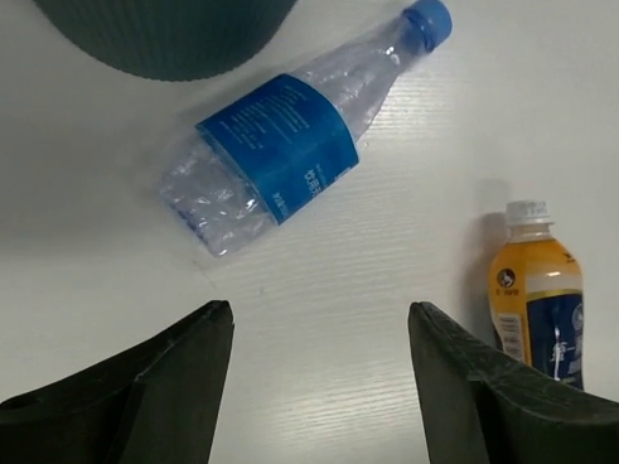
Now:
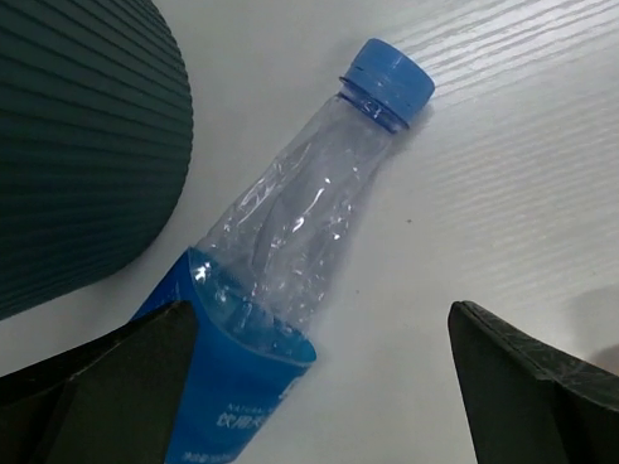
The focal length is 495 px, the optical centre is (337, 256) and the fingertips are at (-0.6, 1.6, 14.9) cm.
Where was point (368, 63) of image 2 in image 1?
[424, 7]
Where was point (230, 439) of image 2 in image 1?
[300, 195]
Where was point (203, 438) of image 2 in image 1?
[291, 185]
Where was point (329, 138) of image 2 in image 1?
[392, 35]
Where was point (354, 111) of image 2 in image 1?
[411, 27]
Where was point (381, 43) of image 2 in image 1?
out of view
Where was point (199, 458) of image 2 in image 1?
[279, 202]
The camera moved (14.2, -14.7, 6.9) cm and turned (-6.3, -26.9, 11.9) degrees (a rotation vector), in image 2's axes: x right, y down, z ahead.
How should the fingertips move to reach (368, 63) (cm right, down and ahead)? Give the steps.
Same point in image 1: (424, 7)
Lens distortion: small
Corrected for the turn = (424, 7) rotated by (6.3, 26.9, -11.9) degrees = (641, -173)
Shift in x = 641 - 368 = 273 px
Pixels from centre = 641 - 337 = 304 px
Depth = (focal length * move right - pixels from centre * move ahead) / shift = (495 * 14.2 - 304 * 6.9) / 273 = (7029 - 2097.6) / 273 = 4931.4 / 273 = 18.1 cm
Right of the camera = (x - centre x) * depth / focal length = (368 - 337) * 18.1 / 495 = 1.1 cm
Down from the camera = (y - centre y) * depth / focal length = (63 - 256) * 18.1 / 495 = -7.1 cm
Offset = (right, down, depth) - fingertips = (1.1, -7.1, 18.1) - (-0.6, 1.6, 14.9) = (1.7, -8.7, 3.2) cm
If I closed now, would that point be between the fingertips? no
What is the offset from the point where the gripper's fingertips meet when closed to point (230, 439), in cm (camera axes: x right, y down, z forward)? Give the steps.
Same point in image 1: (300, 195)
Lens distortion: small
Corrected for the turn = (300, 195) rotated by (6.3, 26.9, -11.9) degrees = (524, 115)
Shift in y = 115 - 439 = -324 px
Pixels from centre = 115 - 256 = -141 px
Depth = (focal length * move down - pixels from centre * move ahead) / shift = (495 * (-14.7) - (-141) * 6.9) / (-324) = (-7276.5 - (-972.9)) / (-324) = -6303.6 / (-324) = 19.5 cm
Right of the camera = (x - centre x) * depth / focal length = (230 - 337) * 19.5 / 495 = -4.2 cm
Down from the camera = (y - centre y) * depth / focal length = (439 - 256) * 19.5 / 495 = 7.2 cm
Offset = (right, down, depth) - fingertips = (-4.2, 7.2, 19.5) - (-0.6, 1.6, 14.9) = (-3.6, 5.6, 4.6) cm
If I closed now, would that point be between the fingertips? no
